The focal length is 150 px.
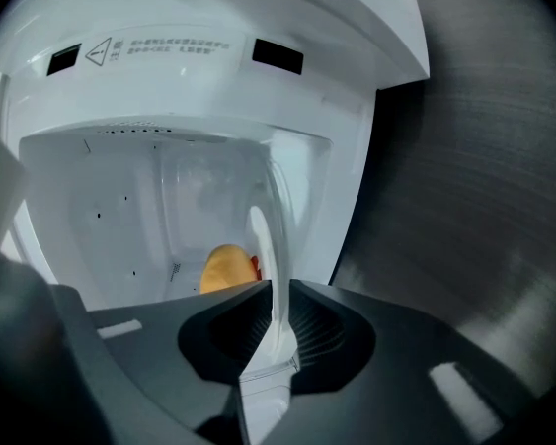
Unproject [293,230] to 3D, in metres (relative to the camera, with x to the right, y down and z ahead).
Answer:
(0.014, 0.007, 0.129)

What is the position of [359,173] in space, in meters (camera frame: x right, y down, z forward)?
(0.053, -0.031, 0.086)

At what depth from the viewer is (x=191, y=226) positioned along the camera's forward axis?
0.286m

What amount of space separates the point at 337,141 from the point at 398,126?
5.0 cm

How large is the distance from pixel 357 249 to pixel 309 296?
0.198 feet

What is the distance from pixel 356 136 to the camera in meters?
0.074

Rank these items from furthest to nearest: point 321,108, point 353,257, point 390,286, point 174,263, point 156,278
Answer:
1. point 174,263
2. point 156,278
3. point 353,257
4. point 390,286
5. point 321,108

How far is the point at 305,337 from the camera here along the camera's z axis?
0.085 metres

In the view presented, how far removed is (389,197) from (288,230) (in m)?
0.084

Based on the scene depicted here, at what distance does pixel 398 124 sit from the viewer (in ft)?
0.230

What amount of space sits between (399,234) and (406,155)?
0.051 m

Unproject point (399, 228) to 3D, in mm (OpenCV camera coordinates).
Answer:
(78, 6, 80)

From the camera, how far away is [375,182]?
94 millimetres

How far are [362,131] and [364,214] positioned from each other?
0.197ft

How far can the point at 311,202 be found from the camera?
0.098 meters

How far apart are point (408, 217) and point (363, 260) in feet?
0.157

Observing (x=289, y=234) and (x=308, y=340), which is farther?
(x=289, y=234)

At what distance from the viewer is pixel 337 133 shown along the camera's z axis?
0.232 ft

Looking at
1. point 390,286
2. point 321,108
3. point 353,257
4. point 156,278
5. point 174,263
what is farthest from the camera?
point 174,263

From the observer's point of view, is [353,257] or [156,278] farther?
[156,278]

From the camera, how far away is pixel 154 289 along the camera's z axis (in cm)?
24.3

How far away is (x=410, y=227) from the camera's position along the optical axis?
0.241 feet

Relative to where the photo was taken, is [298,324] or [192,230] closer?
[298,324]
